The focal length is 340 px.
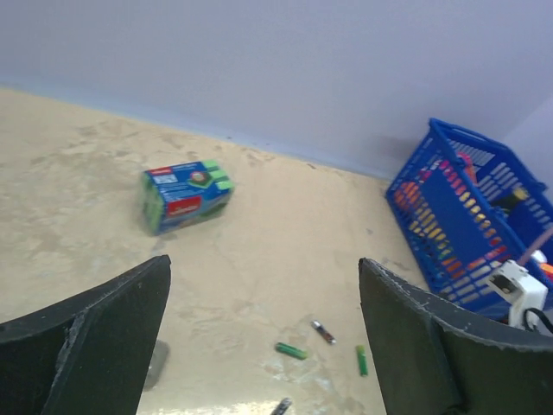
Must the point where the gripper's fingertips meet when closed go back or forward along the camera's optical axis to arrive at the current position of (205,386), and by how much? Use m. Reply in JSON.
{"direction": "forward", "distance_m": 0.240}

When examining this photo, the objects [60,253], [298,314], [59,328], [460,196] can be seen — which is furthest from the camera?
[460,196]

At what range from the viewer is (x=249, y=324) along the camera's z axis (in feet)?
1.509

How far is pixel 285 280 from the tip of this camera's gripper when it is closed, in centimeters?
39.6

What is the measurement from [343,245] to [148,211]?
14.07 inches

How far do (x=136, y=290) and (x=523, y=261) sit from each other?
22.31 inches

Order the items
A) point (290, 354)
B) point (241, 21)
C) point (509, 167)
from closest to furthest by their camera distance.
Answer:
1. point (290, 354)
2. point (241, 21)
3. point (509, 167)

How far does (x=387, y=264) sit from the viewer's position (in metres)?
0.665

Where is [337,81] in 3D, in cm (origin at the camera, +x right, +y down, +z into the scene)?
(10.9, -25.3, 66.2)

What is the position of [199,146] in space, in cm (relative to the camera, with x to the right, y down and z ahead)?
(-15.8, -12.1, 64.1)

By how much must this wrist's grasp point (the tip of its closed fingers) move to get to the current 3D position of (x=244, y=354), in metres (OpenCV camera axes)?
(-0.040, 0.161, 0.284)

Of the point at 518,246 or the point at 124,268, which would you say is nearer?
the point at 124,268

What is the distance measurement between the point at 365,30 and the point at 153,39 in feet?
1.195

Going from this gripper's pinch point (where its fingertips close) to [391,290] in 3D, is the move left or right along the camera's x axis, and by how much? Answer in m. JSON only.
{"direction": "right", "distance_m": 0.042}

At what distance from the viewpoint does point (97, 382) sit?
0.293ft

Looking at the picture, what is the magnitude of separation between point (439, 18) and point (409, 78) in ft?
0.380

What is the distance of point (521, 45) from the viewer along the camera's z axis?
0.669m

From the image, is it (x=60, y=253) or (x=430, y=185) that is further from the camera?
(x=430, y=185)

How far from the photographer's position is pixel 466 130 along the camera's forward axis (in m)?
0.746

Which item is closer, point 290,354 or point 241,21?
point 290,354

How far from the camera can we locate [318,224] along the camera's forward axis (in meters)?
0.651

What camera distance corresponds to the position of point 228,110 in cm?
66.8

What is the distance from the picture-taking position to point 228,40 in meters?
0.565

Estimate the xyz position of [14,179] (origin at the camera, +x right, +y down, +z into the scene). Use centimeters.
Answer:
(-35.5, -4.1, 44.1)

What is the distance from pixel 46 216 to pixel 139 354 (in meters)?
0.407

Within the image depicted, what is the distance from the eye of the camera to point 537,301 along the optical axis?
382 millimetres

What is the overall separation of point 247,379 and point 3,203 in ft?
1.231
